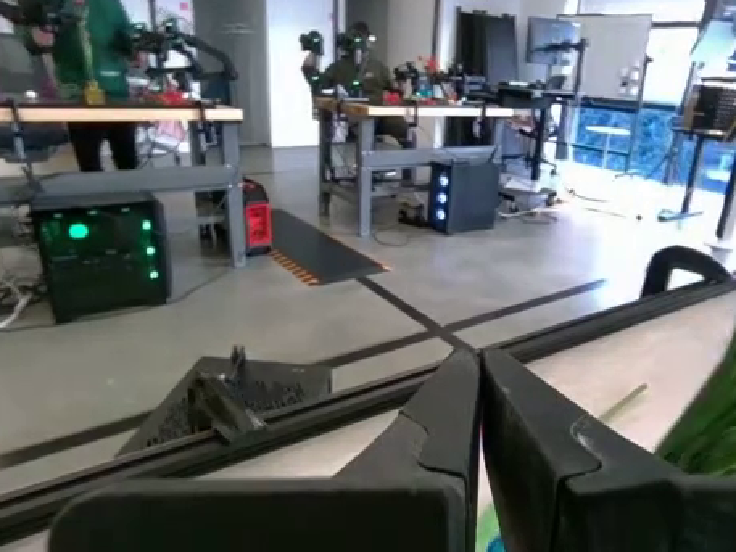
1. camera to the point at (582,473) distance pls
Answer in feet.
0.2 ft, roughly.
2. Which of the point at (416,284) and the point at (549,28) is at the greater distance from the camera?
I'd go with the point at (549,28).
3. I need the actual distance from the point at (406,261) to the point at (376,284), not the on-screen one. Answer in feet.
1.3 ft or so.
